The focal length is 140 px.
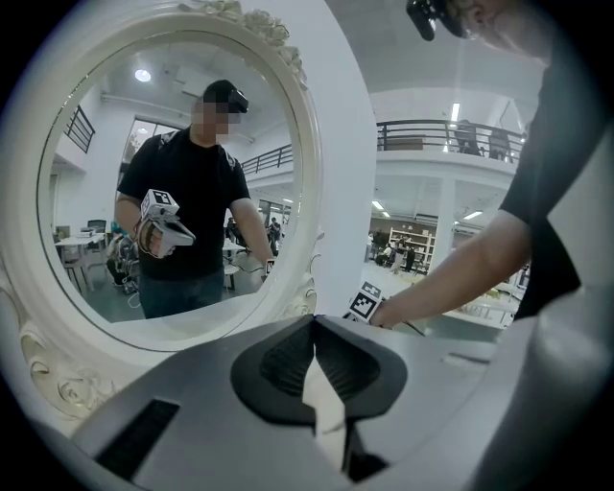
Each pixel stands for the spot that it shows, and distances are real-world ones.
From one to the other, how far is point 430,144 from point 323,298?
3.567 m

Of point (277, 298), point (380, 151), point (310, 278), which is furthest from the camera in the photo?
point (380, 151)

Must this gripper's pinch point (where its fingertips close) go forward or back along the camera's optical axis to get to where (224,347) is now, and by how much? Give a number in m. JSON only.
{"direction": "back", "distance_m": 0.052}

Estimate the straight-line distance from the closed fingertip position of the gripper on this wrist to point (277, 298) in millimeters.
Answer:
235

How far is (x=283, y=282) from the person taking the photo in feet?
1.096

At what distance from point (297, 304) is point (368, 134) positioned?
0.985 m

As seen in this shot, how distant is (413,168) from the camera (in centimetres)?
216.9

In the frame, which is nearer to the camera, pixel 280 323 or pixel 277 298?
pixel 280 323

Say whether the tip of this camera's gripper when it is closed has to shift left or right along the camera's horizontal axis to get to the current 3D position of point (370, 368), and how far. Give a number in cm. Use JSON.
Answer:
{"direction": "right", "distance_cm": 2.1}

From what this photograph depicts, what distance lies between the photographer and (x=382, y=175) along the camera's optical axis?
2.674 metres

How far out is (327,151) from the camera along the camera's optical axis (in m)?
0.370

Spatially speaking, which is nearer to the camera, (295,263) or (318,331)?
(318,331)

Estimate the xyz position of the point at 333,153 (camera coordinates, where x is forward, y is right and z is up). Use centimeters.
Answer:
(40.0, 7.2, 28.1)

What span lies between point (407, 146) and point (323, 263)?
338.4cm

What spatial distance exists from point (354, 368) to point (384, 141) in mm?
3713

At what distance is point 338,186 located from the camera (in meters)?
0.462

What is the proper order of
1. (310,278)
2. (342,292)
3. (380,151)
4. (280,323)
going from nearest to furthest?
(280,323), (310,278), (342,292), (380,151)

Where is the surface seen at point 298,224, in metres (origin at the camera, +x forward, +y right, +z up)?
(0.356, -0.028, 0.050)

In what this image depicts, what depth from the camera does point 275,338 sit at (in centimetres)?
7.3

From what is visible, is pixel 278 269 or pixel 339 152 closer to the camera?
pixel 278 269

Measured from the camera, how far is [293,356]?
0.256ft

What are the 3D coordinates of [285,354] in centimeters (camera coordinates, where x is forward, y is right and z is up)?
(7.2, -1.4, -6.4)

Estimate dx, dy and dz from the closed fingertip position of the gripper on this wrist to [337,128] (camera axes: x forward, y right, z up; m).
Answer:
(0.285, 0.081, 0.433)

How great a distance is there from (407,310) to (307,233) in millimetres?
309

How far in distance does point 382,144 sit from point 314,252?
344.4 centimetres

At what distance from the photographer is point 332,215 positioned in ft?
1.501

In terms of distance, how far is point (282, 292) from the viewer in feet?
1.073
